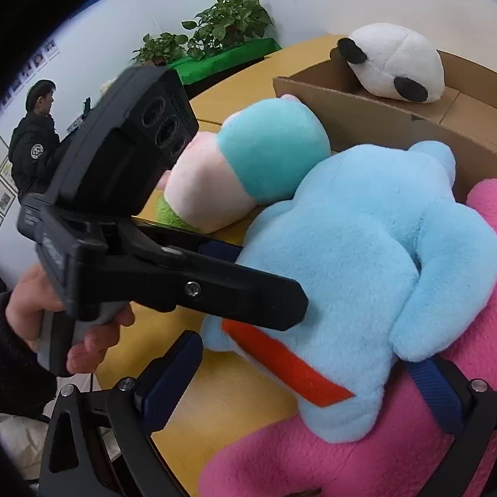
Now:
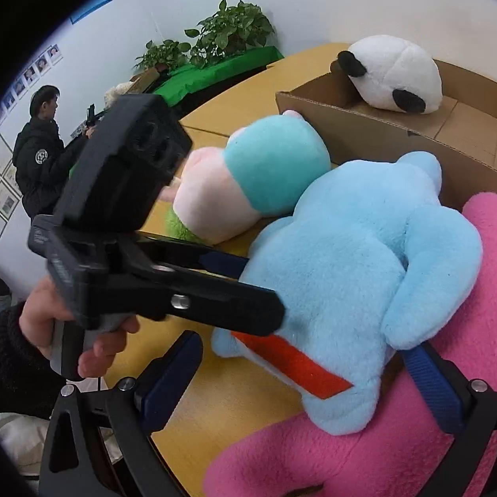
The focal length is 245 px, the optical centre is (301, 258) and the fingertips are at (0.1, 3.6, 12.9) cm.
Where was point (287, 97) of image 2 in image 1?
[285, 81]
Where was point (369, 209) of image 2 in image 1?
[379, 198]
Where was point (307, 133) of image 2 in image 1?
[305, 116]
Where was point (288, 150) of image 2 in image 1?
[285, 132]
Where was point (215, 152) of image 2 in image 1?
[208, 137]
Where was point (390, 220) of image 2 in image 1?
[403, 213]
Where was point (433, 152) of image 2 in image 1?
[445, 142]
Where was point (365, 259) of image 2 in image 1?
[378, 257]
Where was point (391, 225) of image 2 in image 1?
[403, 219]
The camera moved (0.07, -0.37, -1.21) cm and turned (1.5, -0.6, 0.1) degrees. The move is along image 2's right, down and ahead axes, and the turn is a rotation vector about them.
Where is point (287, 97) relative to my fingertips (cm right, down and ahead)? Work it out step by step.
In image 1: (285, 81)
Lens distortion: too large to triangulate
Depth by eye ~ 22.2 cm
Right of the camera ~ -1.5 cm
Down from the camera ~ -17.3 cm
Offset = (right, down, depth) - fingertips = (-1.5, -17.3, 22.2) - (0.1, 3.6, 12.9) = (-1.6, -20.9, 9.3) cm
Between the fingers? no
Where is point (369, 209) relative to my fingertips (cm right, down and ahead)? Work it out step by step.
In image 1: (379, 198)
Lens distortion: too large to triangulate
Depth by eye ~ 12.8 cm
Right of the camera ~ 3.7 cm
Down from the camera ~ -2.7 cm
Offset = (right, down, depth) - fingertips = (3.7, -2.7, 12.8) - (0.1, 3.6, 12.9) = (3.6, -6.3, -0.1) cm
Between the fingers? no
